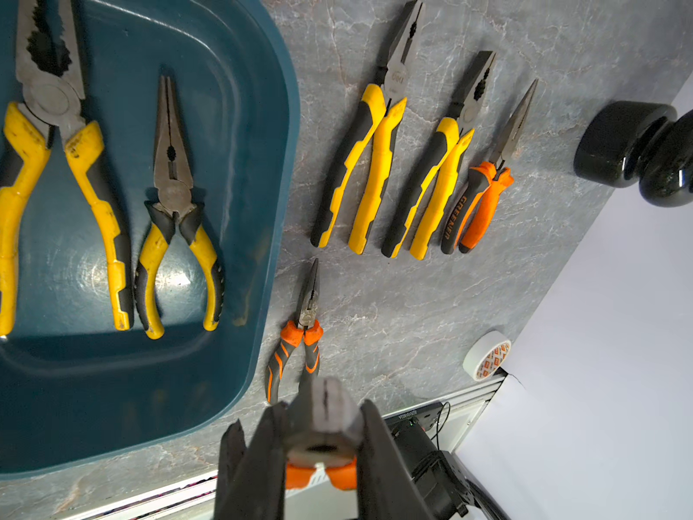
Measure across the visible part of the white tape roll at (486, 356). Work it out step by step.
Real size: about 8.7 cm
Opposite edges: (469, 375), (503, 335)
Apparent size = sqrt((503 - 469)^2 + (375 - 335)^2) = 52 px
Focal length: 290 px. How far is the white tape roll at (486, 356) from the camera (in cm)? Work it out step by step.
Depth = focal length * real size / apparent size = 290 * 8.7 / 52 = 48.5 cm
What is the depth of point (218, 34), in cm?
15.1
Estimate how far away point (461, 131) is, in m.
0.26
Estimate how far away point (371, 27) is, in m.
0.20
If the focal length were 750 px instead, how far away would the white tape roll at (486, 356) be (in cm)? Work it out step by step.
Depth = focal length * real size / apparent size = 750 * 8.7 / 52 = 125.5 cm
